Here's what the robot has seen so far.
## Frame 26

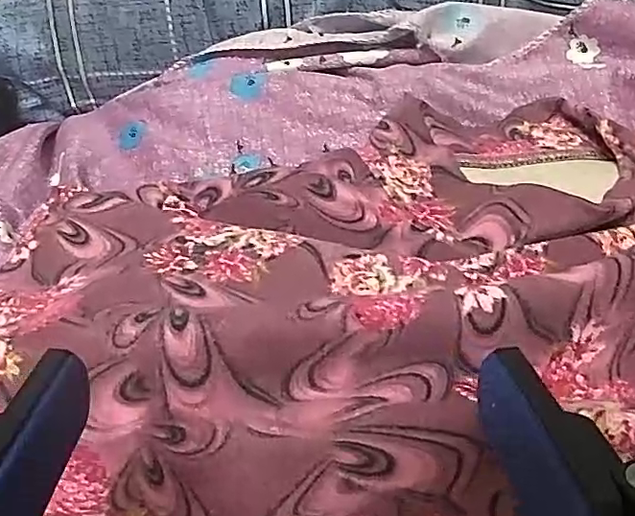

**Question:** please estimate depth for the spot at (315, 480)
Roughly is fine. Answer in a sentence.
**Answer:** That's 0.14 metres.

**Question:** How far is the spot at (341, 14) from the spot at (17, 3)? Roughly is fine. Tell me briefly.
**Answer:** roughly 0.22 metres

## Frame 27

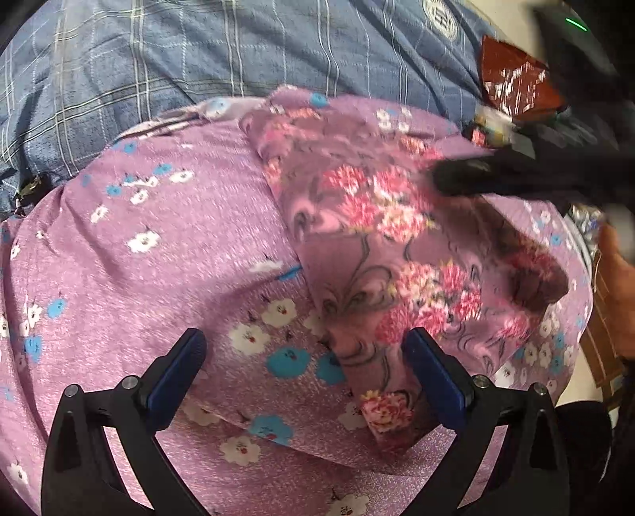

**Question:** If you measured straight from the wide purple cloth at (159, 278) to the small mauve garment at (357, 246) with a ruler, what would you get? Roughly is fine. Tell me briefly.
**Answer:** Just about 0.12 metres.

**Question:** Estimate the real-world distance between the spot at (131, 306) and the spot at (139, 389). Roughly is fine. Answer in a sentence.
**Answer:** It comes to 0.06 metres.

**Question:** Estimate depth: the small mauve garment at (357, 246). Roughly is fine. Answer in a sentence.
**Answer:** Its depth is about 0.13 metres.

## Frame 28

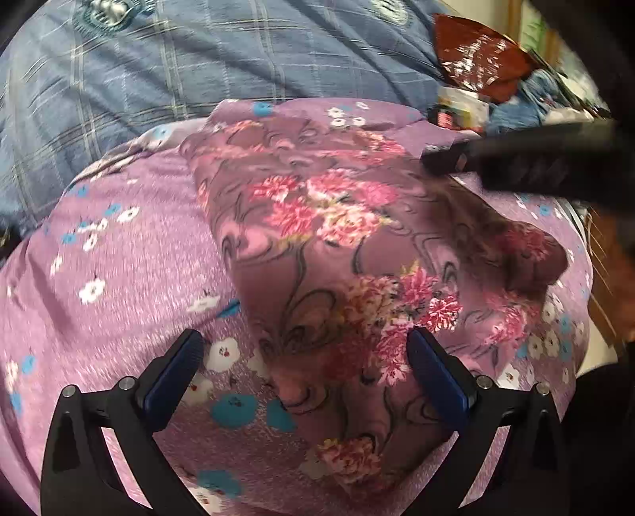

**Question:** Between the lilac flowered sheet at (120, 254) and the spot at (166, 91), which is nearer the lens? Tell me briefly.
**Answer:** Closer: the lilac flowered sheet at (120, 254)

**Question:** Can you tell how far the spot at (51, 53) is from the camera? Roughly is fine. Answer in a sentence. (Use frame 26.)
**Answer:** Its depth is about 0.35 metres.

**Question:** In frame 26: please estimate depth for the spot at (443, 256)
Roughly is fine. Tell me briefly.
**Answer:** 0.21 metres or so.

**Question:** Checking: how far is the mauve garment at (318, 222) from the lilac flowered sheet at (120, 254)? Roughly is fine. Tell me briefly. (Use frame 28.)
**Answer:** Best guess: 0.16 metres.

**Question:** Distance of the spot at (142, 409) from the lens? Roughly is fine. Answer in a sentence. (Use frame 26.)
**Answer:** It's about 0.15 metres away.

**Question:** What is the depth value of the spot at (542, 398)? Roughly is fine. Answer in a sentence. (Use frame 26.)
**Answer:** I'd estimate 0.10 metres.

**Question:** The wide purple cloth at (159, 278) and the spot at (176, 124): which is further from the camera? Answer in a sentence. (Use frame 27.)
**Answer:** My answer is the spot at (176, 124).

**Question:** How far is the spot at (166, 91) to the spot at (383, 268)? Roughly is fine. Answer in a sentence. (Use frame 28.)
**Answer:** I get 0.34 metres.

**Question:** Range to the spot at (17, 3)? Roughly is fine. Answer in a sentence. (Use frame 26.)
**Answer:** The spot at (17, 3) sits about 0.34 metres away.

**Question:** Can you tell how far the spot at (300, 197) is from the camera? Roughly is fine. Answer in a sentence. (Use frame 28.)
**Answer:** It's about 0.13 metres away.

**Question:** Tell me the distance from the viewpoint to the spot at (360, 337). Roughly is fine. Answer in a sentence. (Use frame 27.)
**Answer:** Its depth is about 0.11 metres.

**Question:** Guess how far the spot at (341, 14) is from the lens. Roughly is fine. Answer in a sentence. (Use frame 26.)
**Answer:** It's 0.33 metres away.

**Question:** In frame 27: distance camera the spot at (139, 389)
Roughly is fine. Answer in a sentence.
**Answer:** It's about 0.06 metres away.

